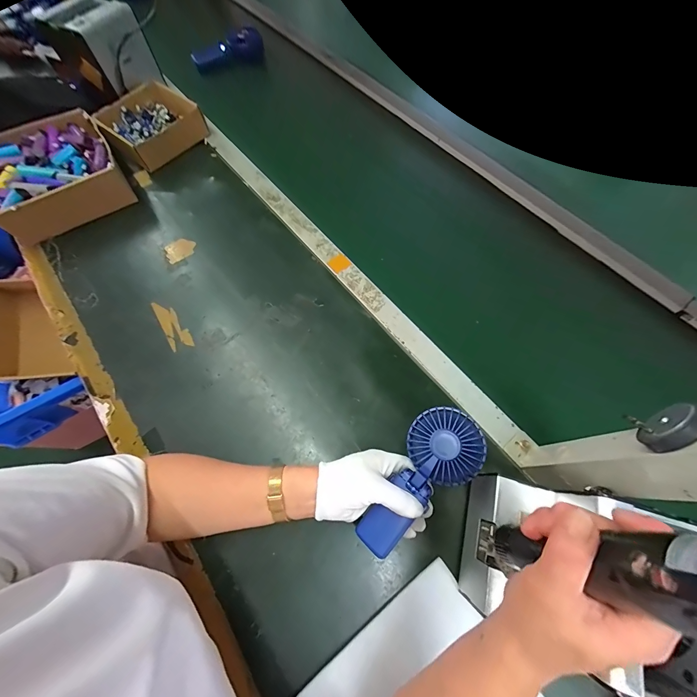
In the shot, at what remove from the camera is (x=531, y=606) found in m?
0.18

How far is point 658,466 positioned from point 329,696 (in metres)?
0.38

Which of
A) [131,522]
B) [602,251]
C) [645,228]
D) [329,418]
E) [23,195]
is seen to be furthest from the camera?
[645,228]

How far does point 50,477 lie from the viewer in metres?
0.24

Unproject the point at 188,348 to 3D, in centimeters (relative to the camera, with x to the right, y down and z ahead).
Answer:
(-24.5, 0.0, 46.1)

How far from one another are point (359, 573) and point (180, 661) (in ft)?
0.66

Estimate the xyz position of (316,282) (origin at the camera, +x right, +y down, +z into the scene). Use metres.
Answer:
(-0.053, -0.112, 0.508)

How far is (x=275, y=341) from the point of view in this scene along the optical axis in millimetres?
469

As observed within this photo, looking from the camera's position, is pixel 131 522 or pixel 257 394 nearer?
pixel 131 522

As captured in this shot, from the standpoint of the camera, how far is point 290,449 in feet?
1.32

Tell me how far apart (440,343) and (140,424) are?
1.872ft

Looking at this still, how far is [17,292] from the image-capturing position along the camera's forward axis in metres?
0.64

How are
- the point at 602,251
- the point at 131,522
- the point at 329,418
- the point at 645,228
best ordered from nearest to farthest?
the point at 131,522 < the point at 329,418 < the point at 602,251 < the point at 645,228

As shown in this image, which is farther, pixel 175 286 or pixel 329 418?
pixel 175 286

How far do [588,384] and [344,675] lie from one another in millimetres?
589

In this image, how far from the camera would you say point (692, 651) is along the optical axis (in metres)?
0.23

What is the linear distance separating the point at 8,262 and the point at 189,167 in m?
0.59

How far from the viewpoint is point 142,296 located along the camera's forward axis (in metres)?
0.50

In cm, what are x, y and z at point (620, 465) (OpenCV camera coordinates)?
(24.5, 10.5, 27.2)

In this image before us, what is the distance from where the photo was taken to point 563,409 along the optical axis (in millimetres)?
584

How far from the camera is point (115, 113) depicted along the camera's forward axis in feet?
1.96

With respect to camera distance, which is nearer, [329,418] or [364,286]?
[329,418]

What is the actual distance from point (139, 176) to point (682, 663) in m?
0.95
